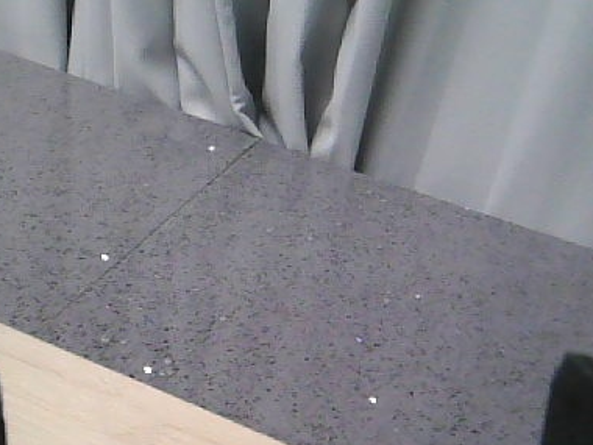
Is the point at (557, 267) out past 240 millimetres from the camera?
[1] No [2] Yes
2
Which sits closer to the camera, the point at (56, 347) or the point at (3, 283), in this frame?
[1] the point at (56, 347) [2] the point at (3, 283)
1
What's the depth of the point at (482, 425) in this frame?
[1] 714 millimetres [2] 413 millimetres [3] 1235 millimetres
2
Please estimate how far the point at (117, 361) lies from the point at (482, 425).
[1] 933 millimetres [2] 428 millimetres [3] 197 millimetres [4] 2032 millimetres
3
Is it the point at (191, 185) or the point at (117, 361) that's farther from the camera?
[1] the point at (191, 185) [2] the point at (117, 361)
1
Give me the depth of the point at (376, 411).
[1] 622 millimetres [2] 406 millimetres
2
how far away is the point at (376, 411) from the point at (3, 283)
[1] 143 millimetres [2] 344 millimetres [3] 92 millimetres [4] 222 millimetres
4
